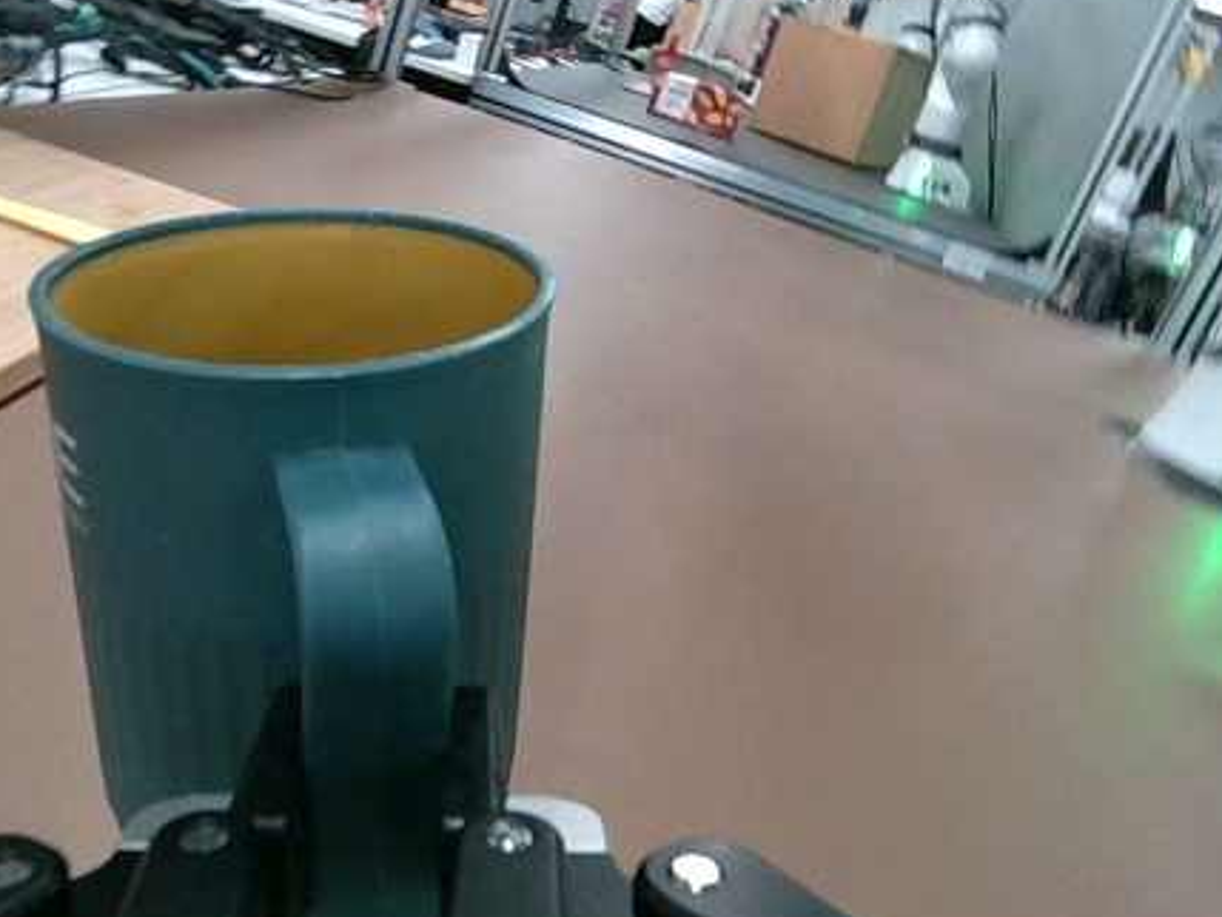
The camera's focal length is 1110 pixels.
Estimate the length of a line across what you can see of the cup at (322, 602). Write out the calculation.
Actual size ≈ 6.6 cm
Endpoints: (78, 602), (525, 602)
Apparent size = 525 - 78 = 447 px
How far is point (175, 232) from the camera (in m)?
0.188
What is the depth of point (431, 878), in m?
0.138
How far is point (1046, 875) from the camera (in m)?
0.337
